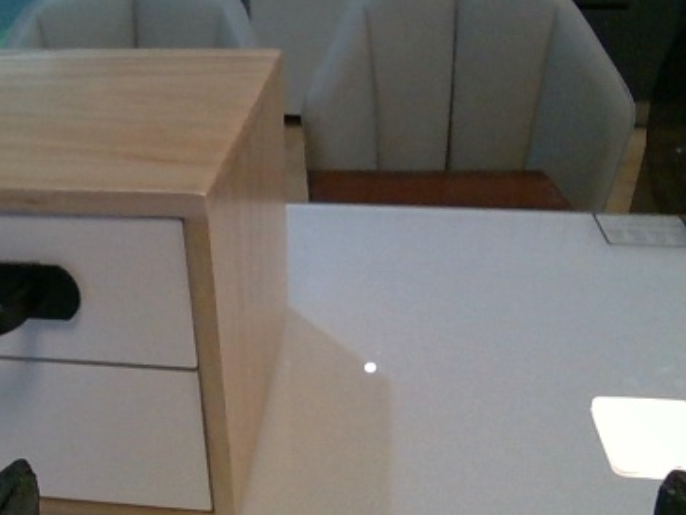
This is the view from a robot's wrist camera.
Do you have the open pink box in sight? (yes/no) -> no
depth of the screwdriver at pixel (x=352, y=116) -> no screwdriver in this image
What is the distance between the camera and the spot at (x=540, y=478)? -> 48.8 cm
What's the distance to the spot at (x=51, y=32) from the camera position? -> 118.1 cm
